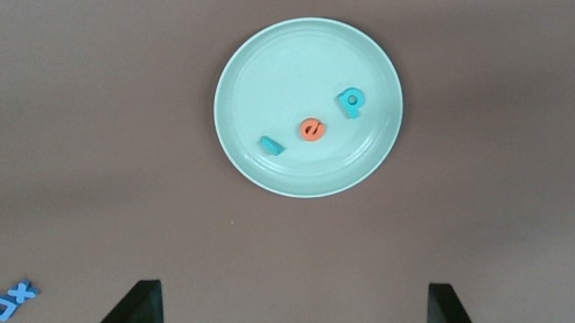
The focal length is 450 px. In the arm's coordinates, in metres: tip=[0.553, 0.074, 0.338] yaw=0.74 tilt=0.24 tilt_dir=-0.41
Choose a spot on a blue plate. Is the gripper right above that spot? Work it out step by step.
Blue plate: pixel (309, 92)
Where the gripper would land: (284, 82)
Offset right in the image ≈ 0.026 m
Offset up in the image ≈ -0.013 m
Image right, in the arm's axes = (cos(yaw), sin(yaw)) = (cos(0.74), sin(0.74)) = (0.738, 0.674)
Image up, in the arm's axes = (-sin(yaw), cos(yaw)) = (-0.674, 0.738)
Move = offset right × image right + offset up × image up = 0.026 × (0.738, 0.674) + (-0.013) × (-0.674, 0.738) = (0.028, 0.008) m
Goal = tip + move = (0.553, 0.074) + (0.028, 0.008) = (0.581, 0.082) m
Distance to move = √(0.028² + 0.008²) = 0.029 m
Lined up (within 0.02 m)? 0.029 ≥ 0.02, so no
